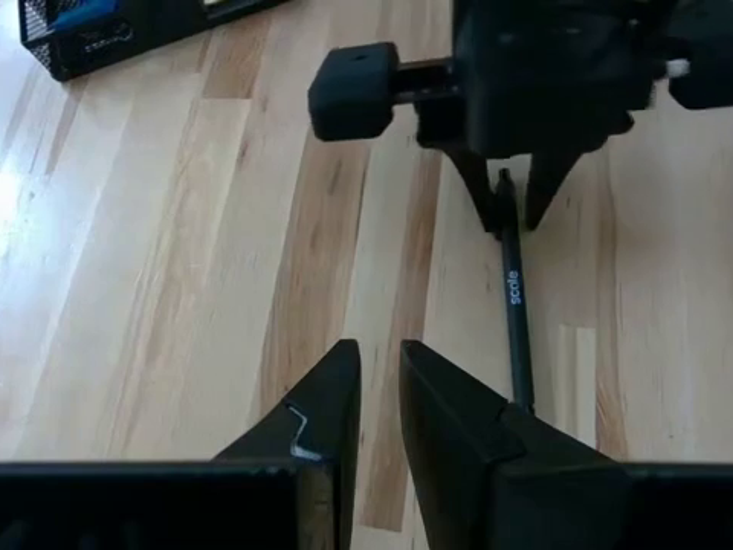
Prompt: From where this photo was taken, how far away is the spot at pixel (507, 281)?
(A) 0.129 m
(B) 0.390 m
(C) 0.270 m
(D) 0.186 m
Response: (C) 0.270 m

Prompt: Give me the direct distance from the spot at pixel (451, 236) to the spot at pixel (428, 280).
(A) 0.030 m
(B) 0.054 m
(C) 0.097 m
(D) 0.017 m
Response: (A) 0.030 m

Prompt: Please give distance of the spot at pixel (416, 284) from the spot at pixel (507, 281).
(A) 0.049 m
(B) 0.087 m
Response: (A) 0.049 m

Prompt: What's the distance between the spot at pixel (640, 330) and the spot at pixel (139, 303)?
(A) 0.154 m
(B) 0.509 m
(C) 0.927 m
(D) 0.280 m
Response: (D) 0.280 m

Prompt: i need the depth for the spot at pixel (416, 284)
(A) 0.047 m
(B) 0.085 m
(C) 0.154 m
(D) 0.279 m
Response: (D) 0.279 m

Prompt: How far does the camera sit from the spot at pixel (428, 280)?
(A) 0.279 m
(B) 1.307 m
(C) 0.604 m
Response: (A) 0.279 m

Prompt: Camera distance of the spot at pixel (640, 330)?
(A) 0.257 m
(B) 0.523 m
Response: (A) 0.257 m

